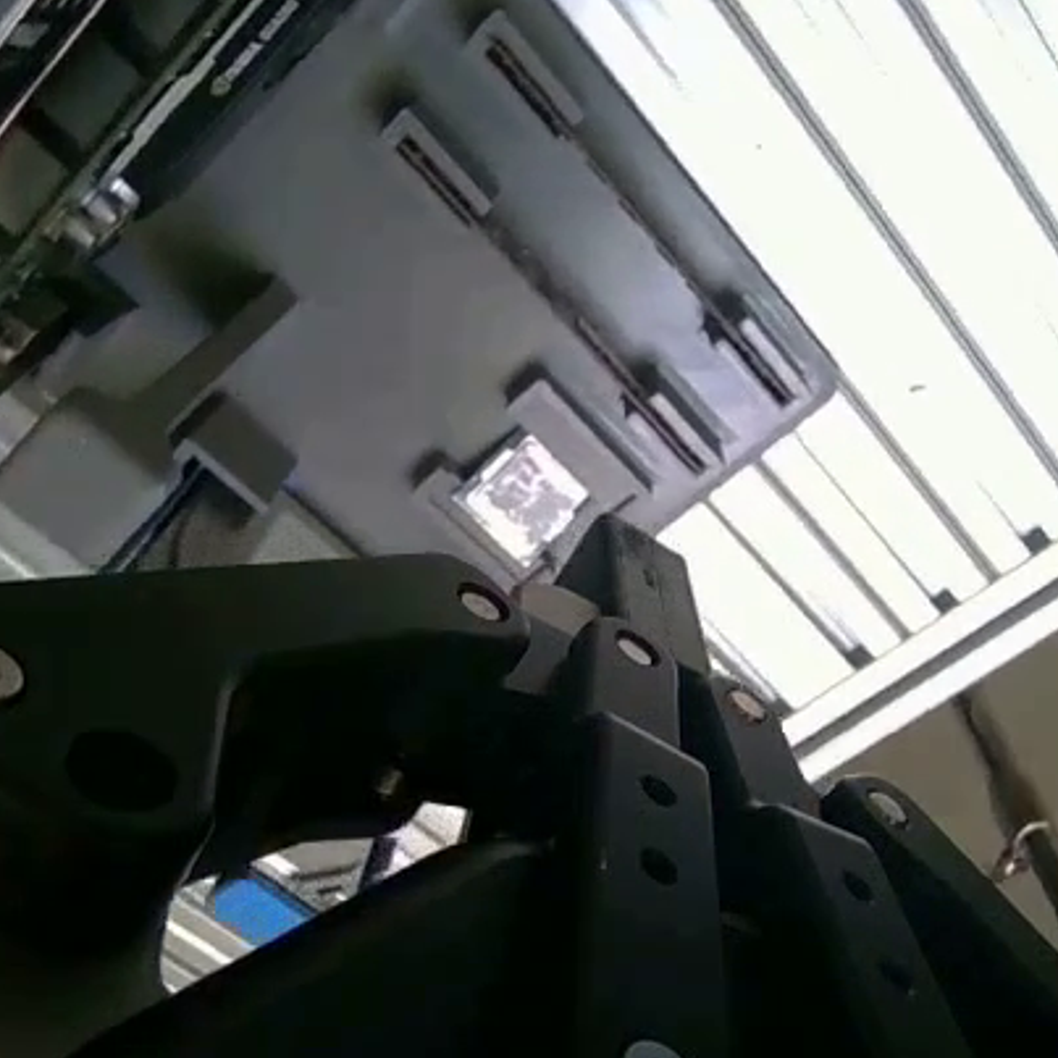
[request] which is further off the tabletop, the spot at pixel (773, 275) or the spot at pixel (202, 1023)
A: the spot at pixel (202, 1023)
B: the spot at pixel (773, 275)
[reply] A: the spot at pixel (202, 1023)
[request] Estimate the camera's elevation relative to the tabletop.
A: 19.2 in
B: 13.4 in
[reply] B: 13.4 in
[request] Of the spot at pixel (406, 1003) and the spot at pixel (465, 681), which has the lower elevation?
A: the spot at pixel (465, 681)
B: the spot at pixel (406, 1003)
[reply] A: the spot at pixel (465, 681)
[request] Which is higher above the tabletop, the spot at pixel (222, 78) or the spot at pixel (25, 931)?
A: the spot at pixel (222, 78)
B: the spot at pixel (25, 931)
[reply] B: the spot at pixel (25, 931)
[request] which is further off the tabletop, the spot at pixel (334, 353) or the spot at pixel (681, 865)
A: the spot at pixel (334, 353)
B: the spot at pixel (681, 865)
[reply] B: the spot at pixel (681, 865)
